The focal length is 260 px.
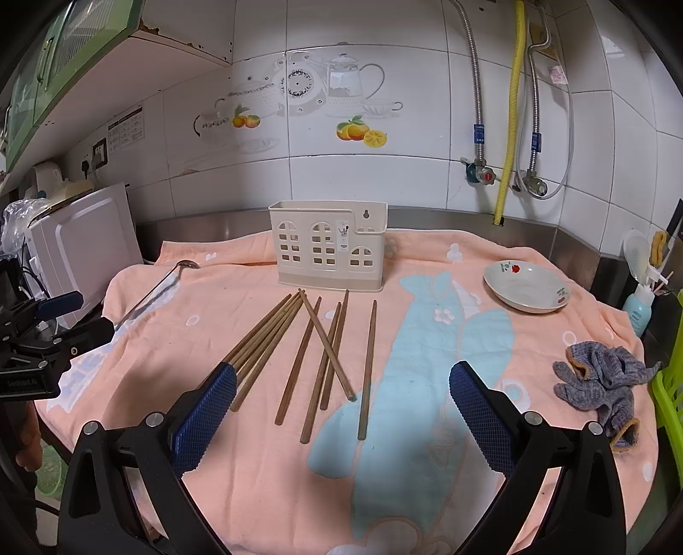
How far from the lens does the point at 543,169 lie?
1.336 feet

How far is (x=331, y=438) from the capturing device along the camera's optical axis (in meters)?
0.221

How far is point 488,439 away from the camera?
67 mm

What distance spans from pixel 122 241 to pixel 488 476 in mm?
790

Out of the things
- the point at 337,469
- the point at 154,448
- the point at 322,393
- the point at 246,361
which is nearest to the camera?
the point at 154,448

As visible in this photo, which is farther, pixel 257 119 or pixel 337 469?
pixel 257 119

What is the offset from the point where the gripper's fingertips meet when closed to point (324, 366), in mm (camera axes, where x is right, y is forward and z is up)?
(-20, 172, -54)

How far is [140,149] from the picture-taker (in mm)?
471

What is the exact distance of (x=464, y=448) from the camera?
19.7cm

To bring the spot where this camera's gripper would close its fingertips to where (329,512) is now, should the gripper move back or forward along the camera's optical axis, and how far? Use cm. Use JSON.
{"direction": "forward", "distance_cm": 2.6}

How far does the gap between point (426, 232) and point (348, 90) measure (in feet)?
1.089

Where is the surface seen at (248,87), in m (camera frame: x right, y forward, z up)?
(-0.193, 0.405, 0.427)

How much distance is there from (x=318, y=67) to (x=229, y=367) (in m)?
0.552

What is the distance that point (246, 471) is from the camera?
7.26 inches

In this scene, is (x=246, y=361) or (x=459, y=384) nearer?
(x=459, y=384)

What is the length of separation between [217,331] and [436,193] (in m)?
0.485

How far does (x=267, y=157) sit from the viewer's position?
48.9 cm

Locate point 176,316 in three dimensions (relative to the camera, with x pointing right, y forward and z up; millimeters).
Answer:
(-283, 388, -45)

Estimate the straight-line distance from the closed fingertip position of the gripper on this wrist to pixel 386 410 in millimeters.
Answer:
153

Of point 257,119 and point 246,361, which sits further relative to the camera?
point 257,119

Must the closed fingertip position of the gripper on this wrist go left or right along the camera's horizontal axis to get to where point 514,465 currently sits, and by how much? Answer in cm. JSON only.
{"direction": "right", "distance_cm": 4.9}

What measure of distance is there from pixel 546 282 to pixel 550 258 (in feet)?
0.499

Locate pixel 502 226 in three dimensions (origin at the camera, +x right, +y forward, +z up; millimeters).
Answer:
(354, 483, 141)

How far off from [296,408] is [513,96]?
0.615 meters

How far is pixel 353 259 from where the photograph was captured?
42.4 centimetres

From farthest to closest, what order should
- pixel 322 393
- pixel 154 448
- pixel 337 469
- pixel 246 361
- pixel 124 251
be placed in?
pixel 124 251
pixel 246 361
pixel 322 393
pixel 337 469
pixel 154 448

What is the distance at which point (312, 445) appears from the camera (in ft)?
0.702
